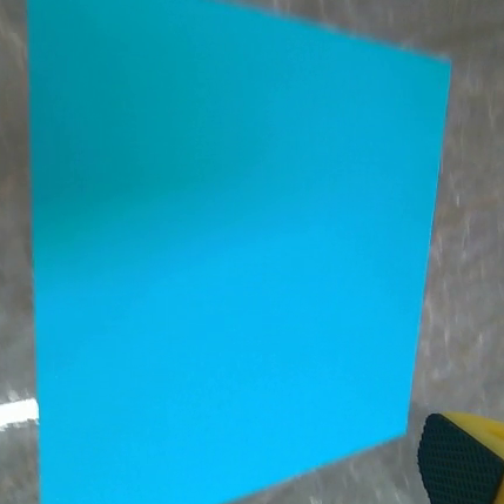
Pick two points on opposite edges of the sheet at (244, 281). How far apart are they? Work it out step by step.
Actual span ≈ 19.0 cm
Opposite edges: (237, 6), (250, 493)
Span in the image = √((250 − 237)² + (493 − 6)²) = 487 px
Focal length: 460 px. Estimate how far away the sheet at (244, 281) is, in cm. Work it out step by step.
Depth = focal length × actual span ÷ span in the image = 460 × 19.0 ÷ 487 = 17.9 cm
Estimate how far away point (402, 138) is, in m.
0.207
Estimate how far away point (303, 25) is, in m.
0.169
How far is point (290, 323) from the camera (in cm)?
19.2
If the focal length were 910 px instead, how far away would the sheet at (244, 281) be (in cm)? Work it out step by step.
Depth = focal length × actual span ÷ span in the image = 910 × 19.0 ÷ 487 = 35.5 cm
